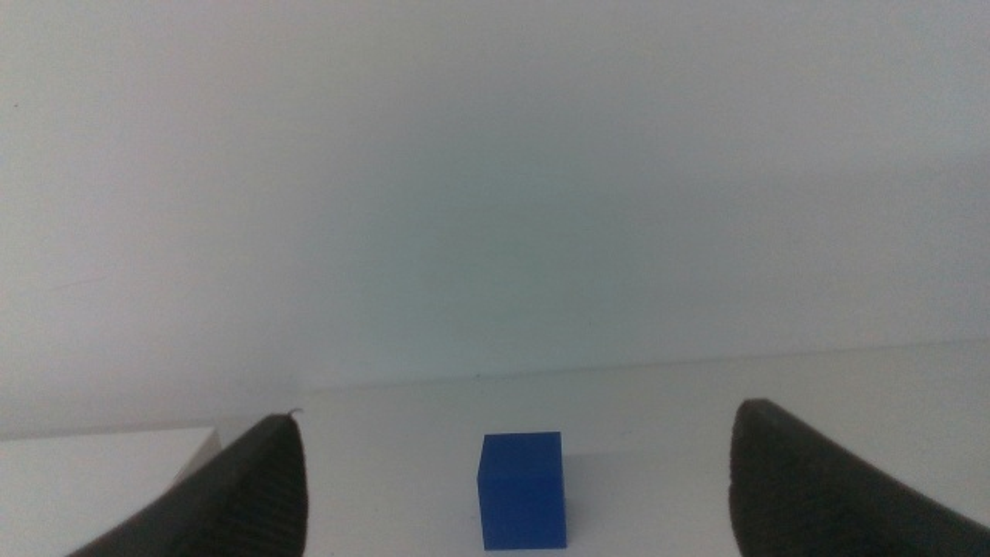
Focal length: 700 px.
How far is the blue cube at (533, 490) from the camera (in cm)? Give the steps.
Real size ≈ 5.0 cm
Edge pixels: (479, 493), (564, 489)
Size in pixels = √((564 − 479)² + (493 − 489)²) = 85 px
Depth = focal length × real size ÷ size in pixels = 700 × 5.0 ÷ 85 = 41.2 cm
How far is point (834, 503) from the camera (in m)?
0.086
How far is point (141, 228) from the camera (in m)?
0.617
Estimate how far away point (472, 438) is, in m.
0.564
